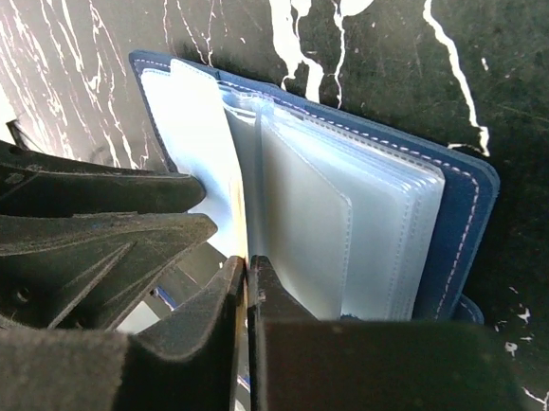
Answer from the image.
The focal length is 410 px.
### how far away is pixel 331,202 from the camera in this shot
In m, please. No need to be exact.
0.13

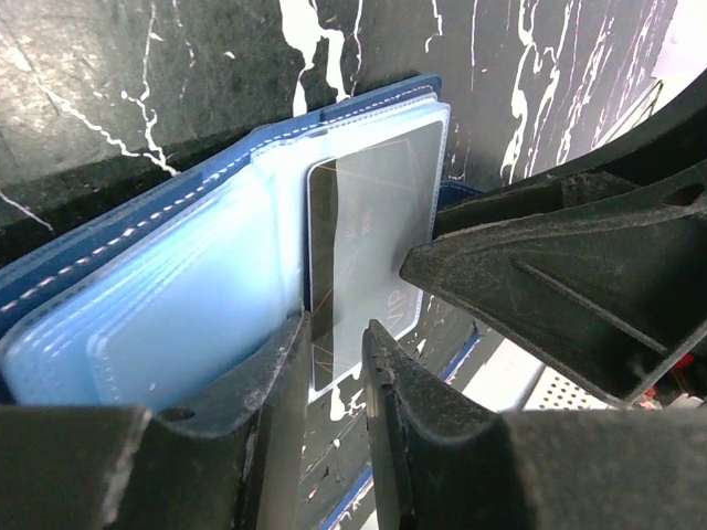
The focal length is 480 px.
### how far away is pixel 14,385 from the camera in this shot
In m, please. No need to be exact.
0.07

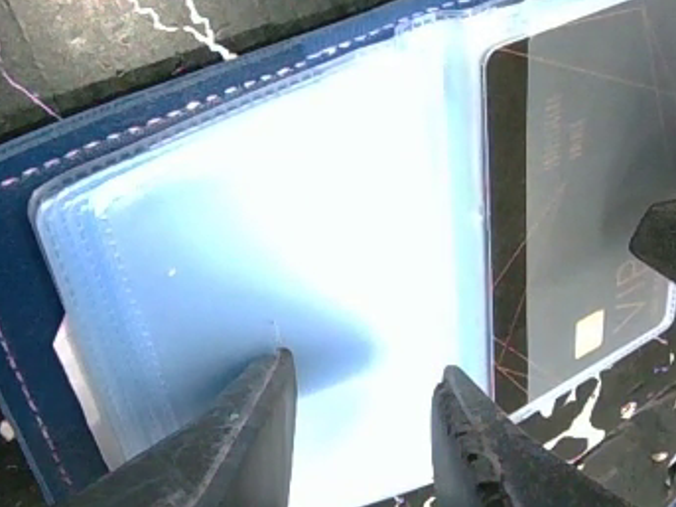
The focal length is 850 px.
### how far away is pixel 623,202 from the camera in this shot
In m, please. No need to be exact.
0.18

